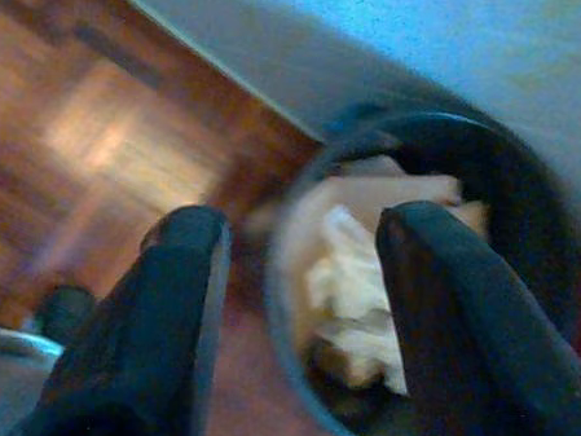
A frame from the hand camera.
- Find the difference in distance from the camera, the spot at pixel (x=43, y=218) versus the spot at pixel (x=216, y=224). Use mm.
- 519 millimetres
- How far is the spot at pixel (x=427, y=246) to the spot at pixel (x=500, y=20) (mm)?
- 276 millimetres
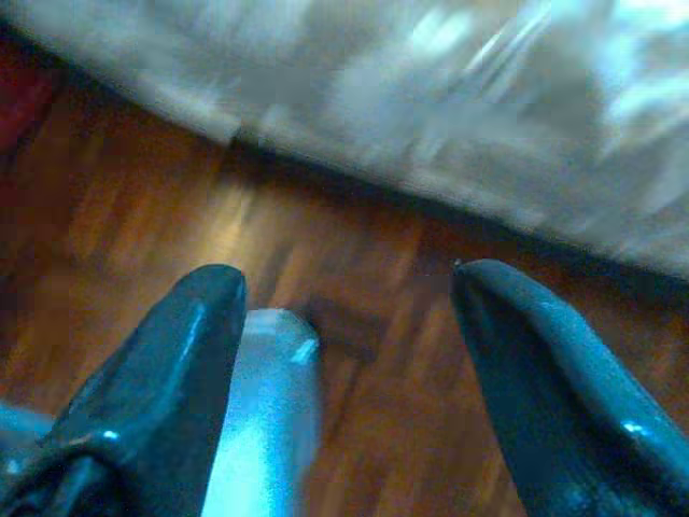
- Find the difference in distance from the camera, the spot at pixel (x=628, y=173) versus the spot at pixel (x=617, y=16). Use mm.
- 120 millimetres
- How far is the brown parquet floor at (x=322, y=280) to the spot at pixel (x=483, y=276) (mm)?
- 560 millimetres
